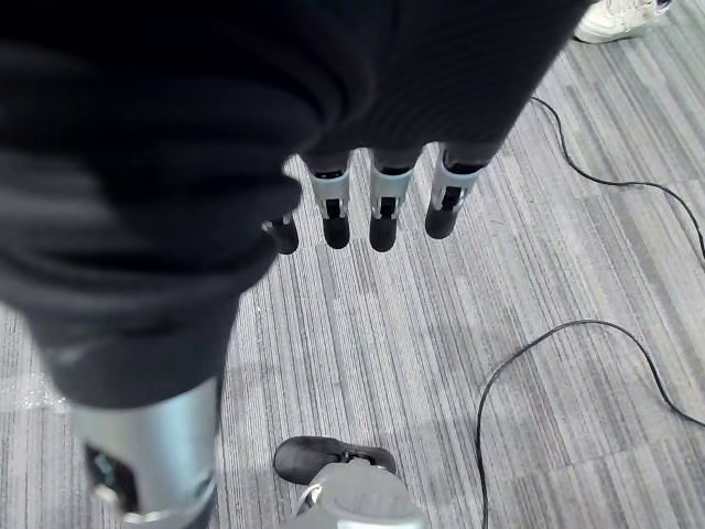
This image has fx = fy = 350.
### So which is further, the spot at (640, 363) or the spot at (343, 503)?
The spot at (640, 363) is more distant.

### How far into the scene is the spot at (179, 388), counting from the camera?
The depth is 6.2 centimetres.

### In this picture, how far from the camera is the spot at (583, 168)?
It's about 73.4 centimetres away.

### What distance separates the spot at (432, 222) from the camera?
Around 18.2 centimetres.

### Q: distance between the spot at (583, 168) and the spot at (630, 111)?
Approximately 21.4 centimetres.

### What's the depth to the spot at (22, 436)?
Maybe 53.1 centimetres.

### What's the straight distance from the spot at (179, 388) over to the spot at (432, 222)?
15.2 centimetres or so.

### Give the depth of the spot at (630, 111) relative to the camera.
It's about 78.3 centimetres away.

